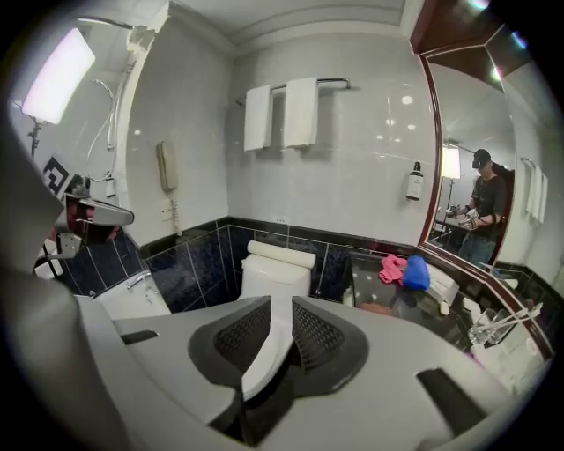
I need to know which of point 405,215 and point 232,121 is farther from the camera.
[1] point 405,215 [2] point 232,121
[2]
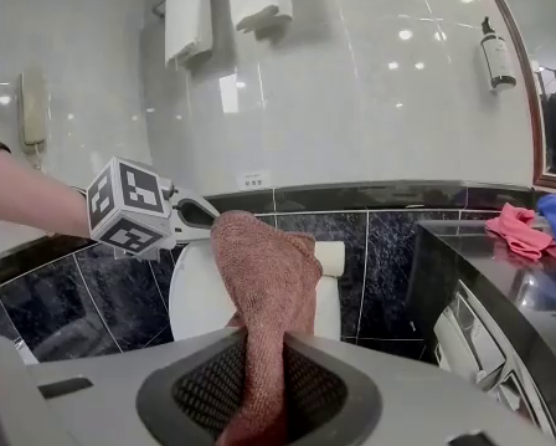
I need to know which of point 310,230 and the lid at 194,283 is farther from the camera.
[1] point 310,230 [2] the lid at 194,283
[1]
